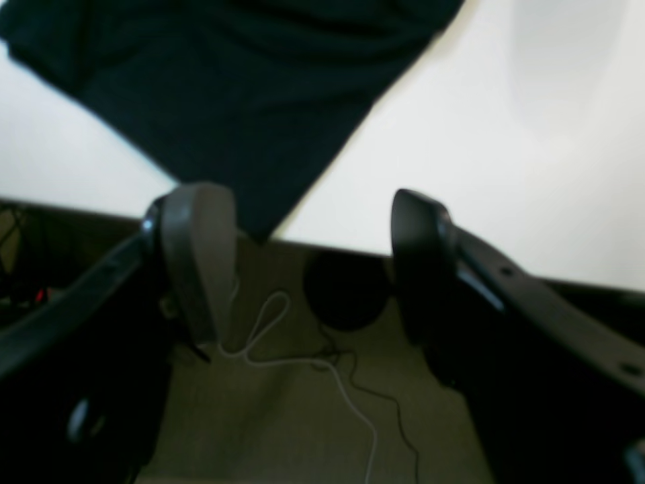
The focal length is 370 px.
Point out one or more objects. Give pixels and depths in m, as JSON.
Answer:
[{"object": "floor", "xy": [284, 404], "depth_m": 0.880}]

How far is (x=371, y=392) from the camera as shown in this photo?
0.93 metres

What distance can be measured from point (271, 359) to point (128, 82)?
784mm

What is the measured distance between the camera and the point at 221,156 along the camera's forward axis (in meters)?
0.20

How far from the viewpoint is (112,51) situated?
194 mm

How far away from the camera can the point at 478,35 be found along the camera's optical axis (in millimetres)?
246

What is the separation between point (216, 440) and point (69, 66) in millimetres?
861

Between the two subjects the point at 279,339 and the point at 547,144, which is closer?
the point at 547,144

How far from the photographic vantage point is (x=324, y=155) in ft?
0.69

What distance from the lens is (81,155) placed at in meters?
0.19

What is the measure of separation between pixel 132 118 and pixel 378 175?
0.14 meters

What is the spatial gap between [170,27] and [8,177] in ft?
0.38

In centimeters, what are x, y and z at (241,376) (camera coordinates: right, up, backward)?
(-19.3, -31.8, -86.7)

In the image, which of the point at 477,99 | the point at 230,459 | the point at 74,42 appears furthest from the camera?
the point at 230,459

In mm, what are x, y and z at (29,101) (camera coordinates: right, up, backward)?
(-152, 73, -185)

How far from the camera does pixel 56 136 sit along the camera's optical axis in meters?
0.19

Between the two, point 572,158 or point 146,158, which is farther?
point 572,158

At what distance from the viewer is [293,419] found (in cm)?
88.1
